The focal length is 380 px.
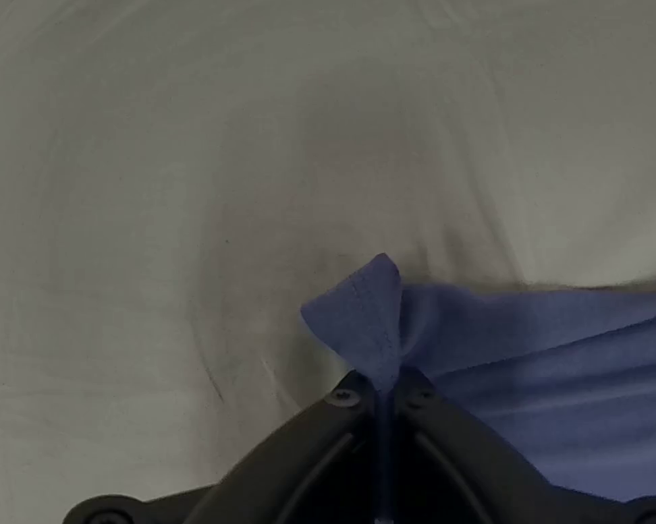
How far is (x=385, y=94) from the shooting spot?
14.1 cm

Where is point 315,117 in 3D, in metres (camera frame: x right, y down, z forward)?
(-0.006, -0.057, 0.144)

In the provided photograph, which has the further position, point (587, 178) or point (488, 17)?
point (488, 17)

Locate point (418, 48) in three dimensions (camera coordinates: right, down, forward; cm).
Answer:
(3.8, -9.3, 14.6)

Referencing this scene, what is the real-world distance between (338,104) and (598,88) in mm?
116

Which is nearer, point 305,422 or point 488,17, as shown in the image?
point 305,422

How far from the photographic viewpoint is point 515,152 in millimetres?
125

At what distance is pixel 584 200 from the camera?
4.63 inches

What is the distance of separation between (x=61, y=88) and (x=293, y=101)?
0.515 feet

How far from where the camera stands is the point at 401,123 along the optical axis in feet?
0.447

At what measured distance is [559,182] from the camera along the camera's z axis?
12.0 centimetres

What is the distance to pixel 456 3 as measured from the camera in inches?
6.02

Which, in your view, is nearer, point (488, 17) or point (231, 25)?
point (488, 17)

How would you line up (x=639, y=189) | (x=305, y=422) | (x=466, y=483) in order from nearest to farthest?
(x=466, y=483) < (x=305, y=422) < (x=639, y=189)

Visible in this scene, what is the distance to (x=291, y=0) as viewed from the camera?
170 mm

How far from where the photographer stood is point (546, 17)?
0.465 ft

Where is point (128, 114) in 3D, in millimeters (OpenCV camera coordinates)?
(-100, -67, 164)

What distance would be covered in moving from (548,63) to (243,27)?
15.0 centimetres

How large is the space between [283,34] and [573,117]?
0.138 metres

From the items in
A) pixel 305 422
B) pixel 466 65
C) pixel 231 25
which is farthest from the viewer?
pixel 231 25

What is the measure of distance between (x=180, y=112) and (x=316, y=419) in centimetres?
13.9

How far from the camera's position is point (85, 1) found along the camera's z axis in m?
0.220

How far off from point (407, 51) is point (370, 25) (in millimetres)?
26
